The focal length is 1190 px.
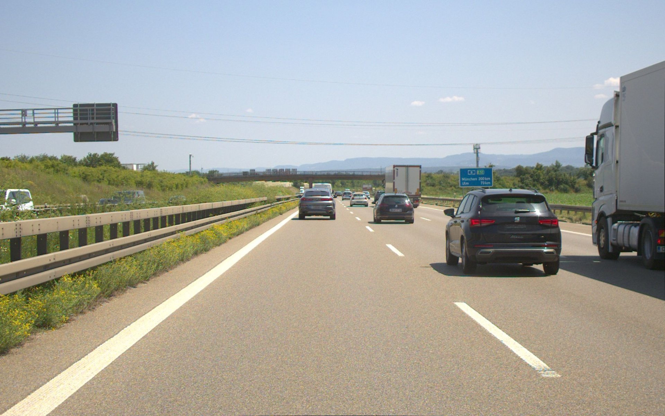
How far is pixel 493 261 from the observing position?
20069 millimetres

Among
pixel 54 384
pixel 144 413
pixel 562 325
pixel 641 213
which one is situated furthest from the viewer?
pixel 641 213

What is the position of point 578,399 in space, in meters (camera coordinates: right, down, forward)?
(1.89, 1.47, 9.01)

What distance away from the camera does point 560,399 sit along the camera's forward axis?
905cm

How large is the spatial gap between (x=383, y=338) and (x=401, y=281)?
27.0ft

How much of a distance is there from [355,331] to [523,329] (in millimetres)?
1964

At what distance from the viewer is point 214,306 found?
16152mm

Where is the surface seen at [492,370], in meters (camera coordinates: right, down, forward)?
(1.43, 1.46, 10.48)

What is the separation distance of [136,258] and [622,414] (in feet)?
40.6

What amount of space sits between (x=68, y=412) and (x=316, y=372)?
2.53m

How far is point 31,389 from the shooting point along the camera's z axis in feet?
30.4

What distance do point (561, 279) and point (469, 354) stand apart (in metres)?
10.7

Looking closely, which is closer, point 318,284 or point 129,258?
point 129,258

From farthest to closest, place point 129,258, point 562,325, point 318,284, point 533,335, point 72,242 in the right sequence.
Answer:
point 318,284 > point 129,258 > point 72,242 > point 562,325 > point 533,335

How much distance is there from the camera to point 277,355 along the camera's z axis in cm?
1132

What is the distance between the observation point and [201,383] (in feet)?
31.8

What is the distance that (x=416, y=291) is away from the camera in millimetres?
18825

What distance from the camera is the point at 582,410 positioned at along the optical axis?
8.58 metres

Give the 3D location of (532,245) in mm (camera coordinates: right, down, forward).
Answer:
(3379, 695, 19799)

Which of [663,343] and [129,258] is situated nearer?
[663,343]

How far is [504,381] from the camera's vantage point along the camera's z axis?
989cm

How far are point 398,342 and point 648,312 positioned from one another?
16.3 feet

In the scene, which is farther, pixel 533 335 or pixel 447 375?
pixel 533 335
